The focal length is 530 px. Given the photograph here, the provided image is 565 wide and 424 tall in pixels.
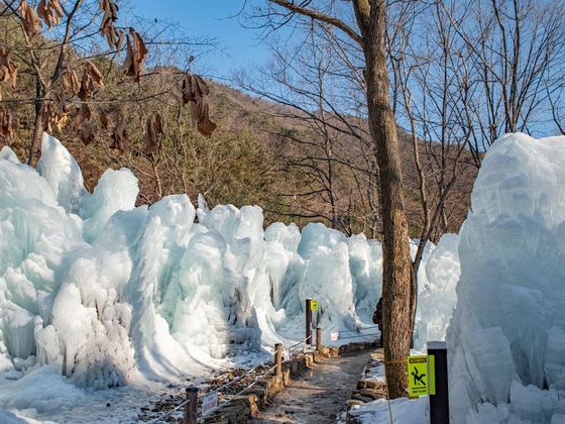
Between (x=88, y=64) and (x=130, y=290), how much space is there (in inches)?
245

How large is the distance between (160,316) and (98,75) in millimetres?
8029

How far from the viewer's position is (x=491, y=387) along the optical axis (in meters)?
3.03

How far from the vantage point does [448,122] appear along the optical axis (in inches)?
472

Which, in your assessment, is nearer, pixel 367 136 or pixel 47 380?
pixel 47 380

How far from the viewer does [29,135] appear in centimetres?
1755

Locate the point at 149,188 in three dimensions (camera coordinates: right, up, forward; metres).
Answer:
(-5.78, 1.03, 23.09)

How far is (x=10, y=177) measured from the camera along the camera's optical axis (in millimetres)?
8677

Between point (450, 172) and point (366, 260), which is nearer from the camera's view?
point (450, 172)

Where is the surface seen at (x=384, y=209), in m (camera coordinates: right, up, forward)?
(1.18, 0.03, 6.14)

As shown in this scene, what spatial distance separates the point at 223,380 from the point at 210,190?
52.2ft

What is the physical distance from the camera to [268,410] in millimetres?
7534

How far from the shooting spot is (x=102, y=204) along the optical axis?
36.6ft

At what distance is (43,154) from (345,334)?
979cm

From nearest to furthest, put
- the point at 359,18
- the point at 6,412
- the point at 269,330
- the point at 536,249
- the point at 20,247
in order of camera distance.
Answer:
the point at 536,249, the point at 6,412, the point at 359,18, the point at 20,247, the point at 269,330

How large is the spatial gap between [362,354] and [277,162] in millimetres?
13941

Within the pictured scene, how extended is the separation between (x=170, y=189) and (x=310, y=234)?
6400 mm

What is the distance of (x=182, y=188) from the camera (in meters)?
22.0

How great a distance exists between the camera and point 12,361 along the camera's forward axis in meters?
7.22

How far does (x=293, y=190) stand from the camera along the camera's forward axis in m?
29.6

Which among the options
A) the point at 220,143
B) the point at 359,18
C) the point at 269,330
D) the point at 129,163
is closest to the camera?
the point at 359,18

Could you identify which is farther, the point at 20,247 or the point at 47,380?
the point at 20,247

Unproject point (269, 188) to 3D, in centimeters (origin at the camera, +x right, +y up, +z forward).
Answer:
(-69, 130, 2898)
